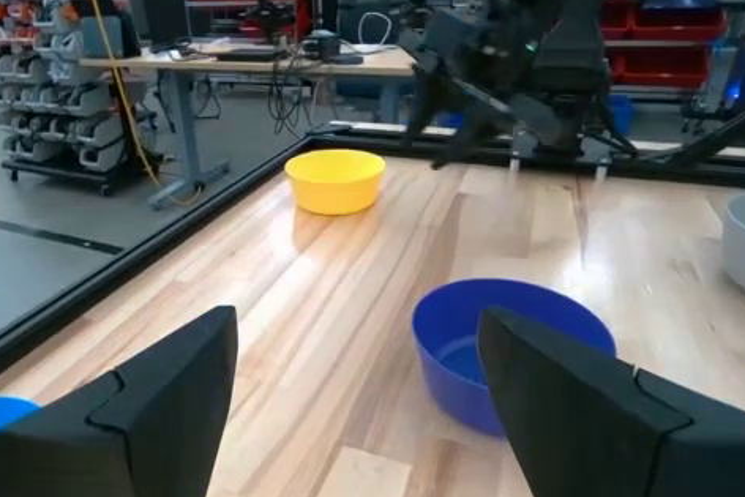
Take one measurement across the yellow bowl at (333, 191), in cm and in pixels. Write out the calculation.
True span: about 10.4 cm
Opposite edges: (291, 182), (381, 182)
Apparent span = 381 - 291 = 90 px
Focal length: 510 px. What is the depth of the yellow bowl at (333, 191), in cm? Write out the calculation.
Distance = focal length * true span / apparent span = 510 * 10.4 / 90 = 58.9 cm
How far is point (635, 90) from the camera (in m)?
3.66
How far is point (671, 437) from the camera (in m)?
0.06
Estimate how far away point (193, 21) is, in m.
4.64
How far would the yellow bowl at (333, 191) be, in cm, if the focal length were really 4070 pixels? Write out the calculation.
Distance = focal length * true span / apparent span = 4070 * 10.4 / 90 = 470.3 cm
